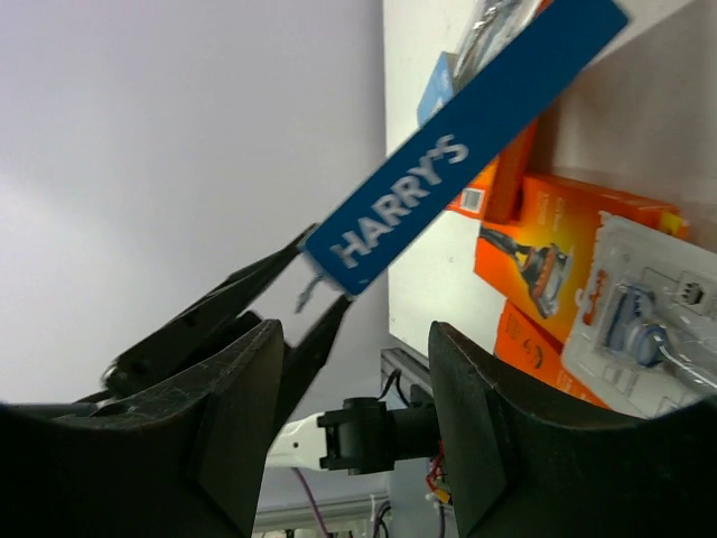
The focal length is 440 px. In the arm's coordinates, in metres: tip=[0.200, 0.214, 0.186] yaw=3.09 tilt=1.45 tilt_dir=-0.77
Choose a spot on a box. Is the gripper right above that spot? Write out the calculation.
Box: at (448, 168)
Spot straight below the gripper: right of the picture
Gap right in the picture ≈ -0.045 m
Gap up in the picture ≈ 0.055 m
Picture right, in the arm's axes = (cos(yaw), sin(yaw)) = (cos(3.09), sin(3.09)) = (-0.999, 0.052)
Picture up, in the arm's axes = (-sin(yaw), cos(yaw)) = (-0.052, -0.999)
Move = gap right · picture right + gap up · picture up = -0.045 · (-0.999, 0.052) + 0.055 · (-0.052, -0.999) = (0.042, -0.057) m
New position = tip + move = (0.200, 0.214) + (0.042, -0.057) = (0.242, 0.157) m
Length of the move = √(0.042² + (-0.057)²) = 0.071 m
Lined up (within 0.02 m)? 0.071 ≥ 0.02, so no
